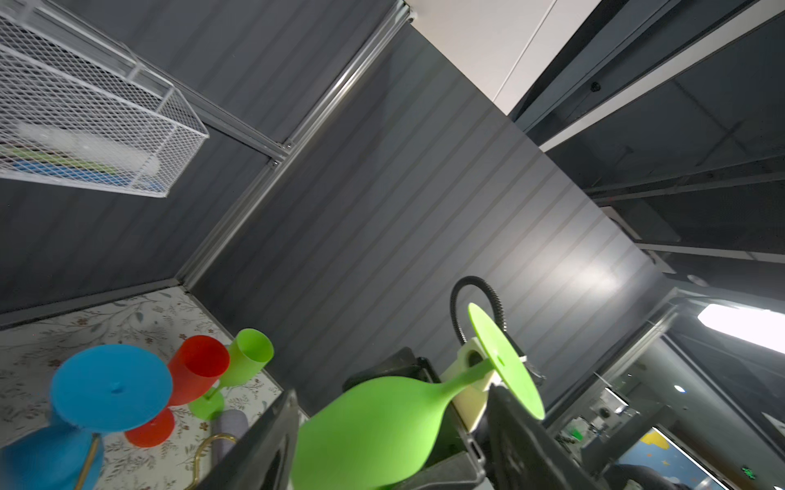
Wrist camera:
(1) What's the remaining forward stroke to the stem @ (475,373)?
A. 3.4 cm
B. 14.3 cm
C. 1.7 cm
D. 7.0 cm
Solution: D. 7.0 cm
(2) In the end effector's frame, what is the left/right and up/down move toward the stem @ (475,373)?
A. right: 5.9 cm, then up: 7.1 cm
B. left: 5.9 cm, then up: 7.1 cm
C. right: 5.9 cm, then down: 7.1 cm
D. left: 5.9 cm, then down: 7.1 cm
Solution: C. right: 5.9 cm, then down: 7.1 cm
